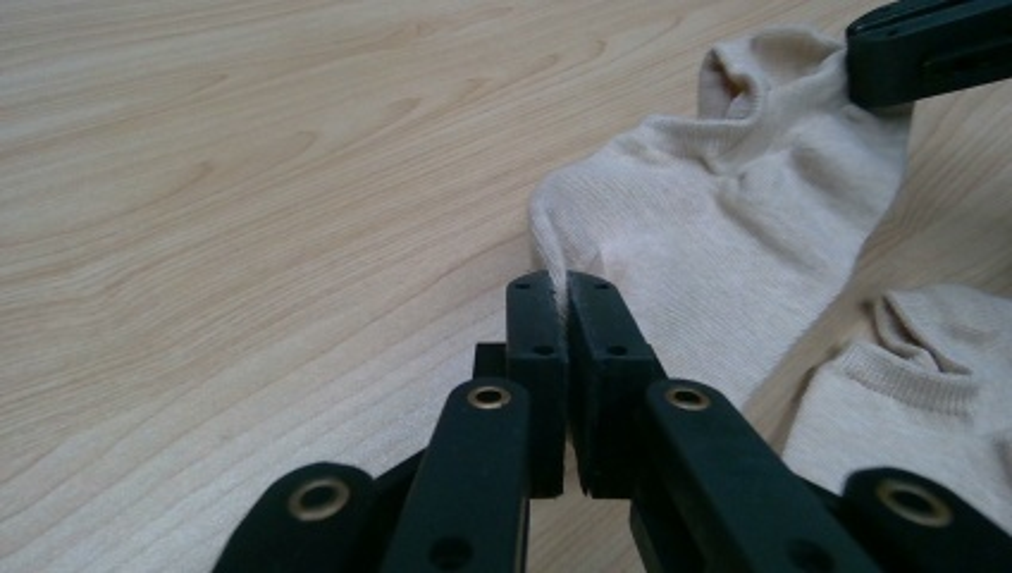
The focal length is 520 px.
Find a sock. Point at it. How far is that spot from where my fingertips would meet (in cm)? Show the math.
Where the fingertips would meet: at (550, 321), depth: about 11.4 cm
Sock: at (722, 208), depth: about 15.6 cm
Ahead = object depth - fingertip depth = 15.6 - 11.4 = 4.2 cm
Right of the fingertips: about 5.6 cm
Down from the fingertips: about -3.1 cm
Total distance = sqrt(ahead^2 + right^2 + down^2) = sqrt(4.2^2 + 5.6^2 + (-3.1)^2) = 7.7 cm
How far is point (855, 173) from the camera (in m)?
0.16
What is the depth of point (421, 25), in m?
0.29
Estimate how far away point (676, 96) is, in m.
0.26
